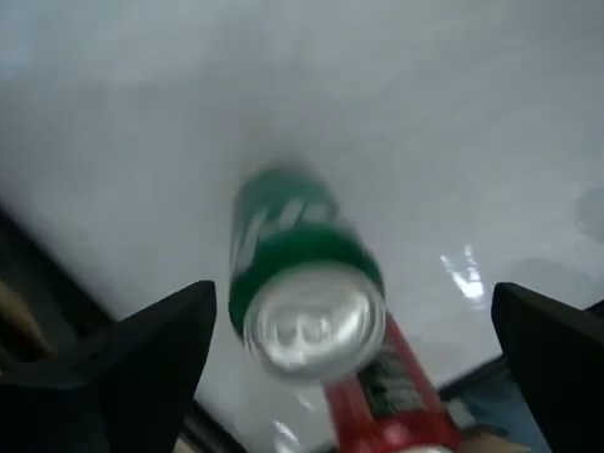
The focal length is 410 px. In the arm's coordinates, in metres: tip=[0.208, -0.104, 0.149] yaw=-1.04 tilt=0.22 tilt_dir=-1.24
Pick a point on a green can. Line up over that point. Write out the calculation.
Green can: at (302, 296)
Where the gripper would land: (265, 166)
Error right in the picture ≈ -0.003 m
Error up in the picture ≈ -0.020 m
Picture right, in the arm's axes = (cos(yaw), sin(yaw)) = (cos(-1.04), sin(-1.04)) = (0.506, -0.862)
Picture up, in the arm's axes = (-sin(yaw), cos(yaw)) = (0.862, 0.506)
Move = error right * picture right + error up * picture up = -0.003 * (0.506, -0.862) + (-0.020) * (0.862, 0.506) = (-0.019, -0.008) m
Goal = tip + move = (0.208, -0.104) + (-0.019, -0.008) = (0.189, -0.112) m
Length of the move = sqrt((-0.019)^2 + (-0.008)^2) = 0.021 m
Already lined up (within 0.02 m)? 0.021 >= 0.02, so no
